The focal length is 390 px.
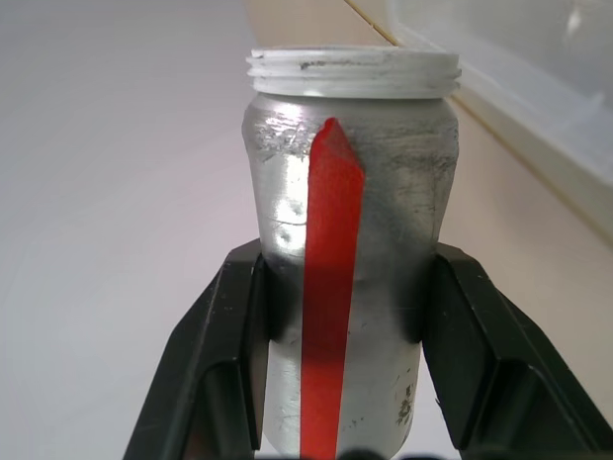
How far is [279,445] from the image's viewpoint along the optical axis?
0.102 meters

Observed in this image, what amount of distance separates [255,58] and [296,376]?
0.223 feet

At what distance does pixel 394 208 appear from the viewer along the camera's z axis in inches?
2.71

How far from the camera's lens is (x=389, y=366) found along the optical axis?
0.286 ft

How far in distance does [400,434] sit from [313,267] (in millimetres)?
64

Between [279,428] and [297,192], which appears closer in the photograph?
[297,192]

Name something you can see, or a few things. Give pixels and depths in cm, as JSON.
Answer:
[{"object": "open jar", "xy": [351, 238], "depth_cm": 6.9}]

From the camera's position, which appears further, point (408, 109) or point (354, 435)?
point (354, 435)

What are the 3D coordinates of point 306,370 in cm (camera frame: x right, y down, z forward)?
(0.0, 3.0, 8.4)

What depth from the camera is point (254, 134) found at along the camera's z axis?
74 mm

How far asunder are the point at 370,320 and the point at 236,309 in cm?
2.7

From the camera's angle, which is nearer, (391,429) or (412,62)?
(412,62)

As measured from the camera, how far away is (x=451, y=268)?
0.260 ft

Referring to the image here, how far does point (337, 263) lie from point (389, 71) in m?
0.034

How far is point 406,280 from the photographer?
0.251ft

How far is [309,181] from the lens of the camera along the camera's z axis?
67mm

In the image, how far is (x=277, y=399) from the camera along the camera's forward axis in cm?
9.8

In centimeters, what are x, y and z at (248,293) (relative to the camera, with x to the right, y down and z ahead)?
(-1.1, 1.2, 7.4)
